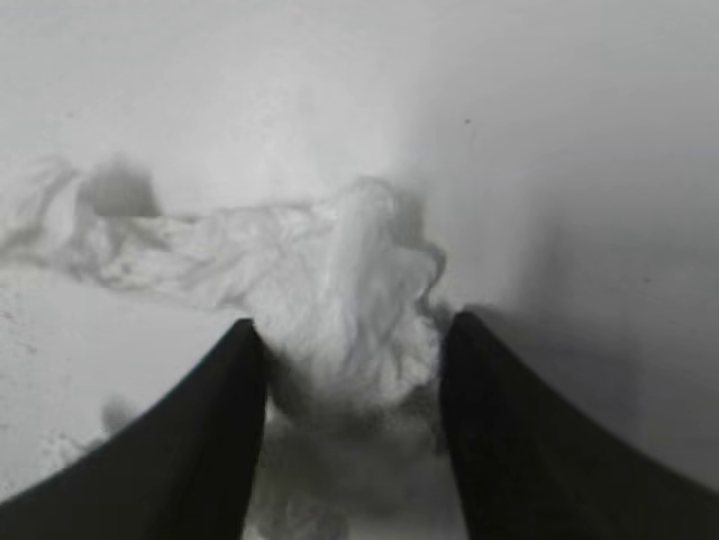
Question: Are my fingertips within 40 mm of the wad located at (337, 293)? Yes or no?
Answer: yes

